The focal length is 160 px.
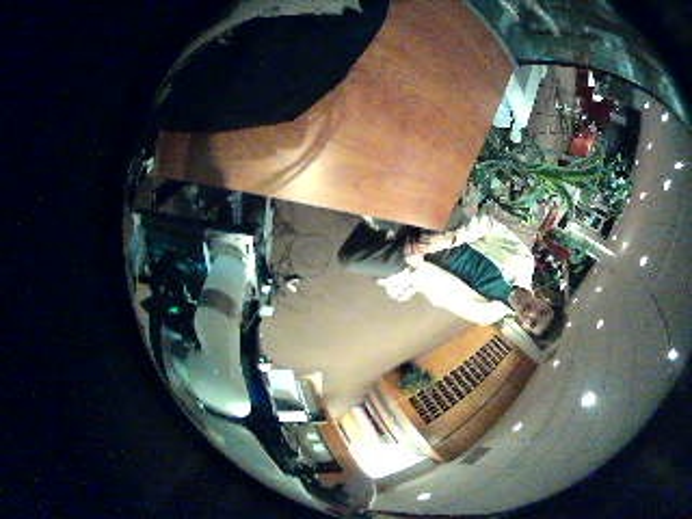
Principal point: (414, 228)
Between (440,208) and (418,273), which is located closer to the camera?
(440,208)

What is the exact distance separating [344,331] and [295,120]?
6.928ft

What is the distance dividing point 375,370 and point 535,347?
4910 millimetres

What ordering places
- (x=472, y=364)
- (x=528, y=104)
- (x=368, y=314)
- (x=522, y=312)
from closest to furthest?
(x=522, y=312) < (x=528, y=104) < (x=368, y=314) < (x=472, y=364)

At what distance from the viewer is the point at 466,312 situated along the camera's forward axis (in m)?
0.733

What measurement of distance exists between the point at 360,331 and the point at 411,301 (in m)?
0.790

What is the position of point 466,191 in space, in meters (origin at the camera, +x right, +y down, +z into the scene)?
(0.270, -0.198, 0.829)

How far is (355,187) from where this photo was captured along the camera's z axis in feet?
0.953

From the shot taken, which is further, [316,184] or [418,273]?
[418,273]

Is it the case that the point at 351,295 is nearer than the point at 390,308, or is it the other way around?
the point at 351,295

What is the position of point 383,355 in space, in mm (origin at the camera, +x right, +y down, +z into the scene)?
(-587, 2380, 2520)

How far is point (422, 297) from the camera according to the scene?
218.7cm

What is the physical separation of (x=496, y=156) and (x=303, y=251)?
4.333ft

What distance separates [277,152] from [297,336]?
1.955m

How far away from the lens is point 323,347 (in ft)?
5.091

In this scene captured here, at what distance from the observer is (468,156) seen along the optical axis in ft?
1.327

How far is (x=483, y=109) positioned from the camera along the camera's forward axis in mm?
352

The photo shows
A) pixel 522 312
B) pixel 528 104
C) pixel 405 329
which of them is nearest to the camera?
pixel 522 312

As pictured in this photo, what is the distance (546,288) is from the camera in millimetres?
4668

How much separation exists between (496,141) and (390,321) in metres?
2.287

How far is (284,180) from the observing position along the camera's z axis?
8.44 inches

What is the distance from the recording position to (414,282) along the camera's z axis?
801mm

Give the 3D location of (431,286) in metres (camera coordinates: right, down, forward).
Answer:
(0.080, 0.284, 0.768)
